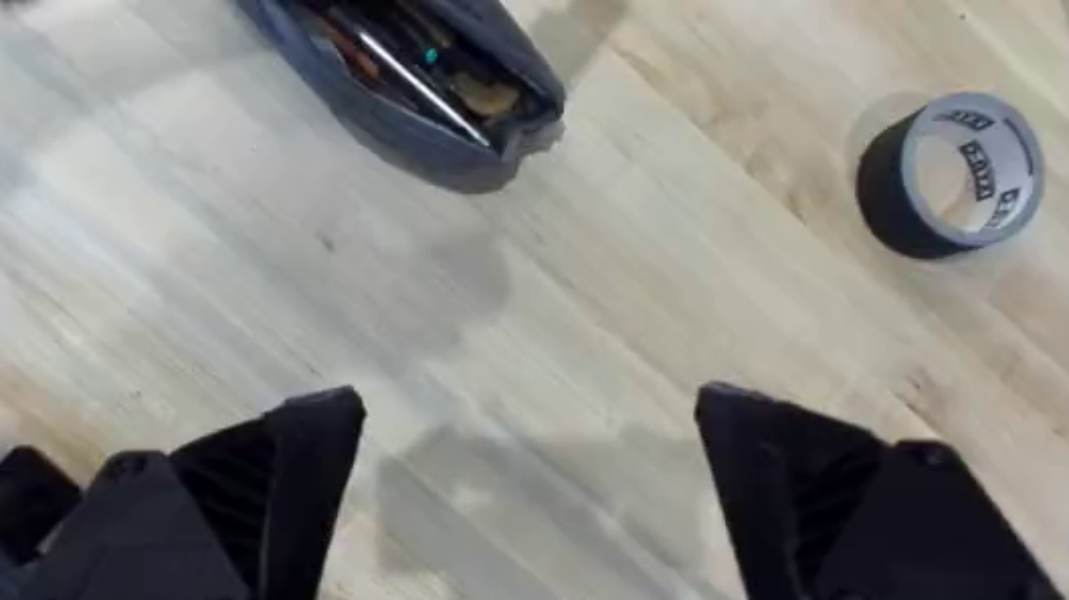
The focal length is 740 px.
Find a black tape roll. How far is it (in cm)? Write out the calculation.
Location: (975, 122)
Edge pixels: (917, 112), (984, 246)
Span in the image = sqrt((984 - 917)^2 + (246 - 112)^2) = 150 px
True span ≈ 8.9 cm
Distance from the camera = focal length * true span / span in the image = 740 * 8.9 / 150 = 43.9 cm
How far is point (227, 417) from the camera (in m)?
0.432
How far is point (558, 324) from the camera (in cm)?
45.7
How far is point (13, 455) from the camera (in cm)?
41.2
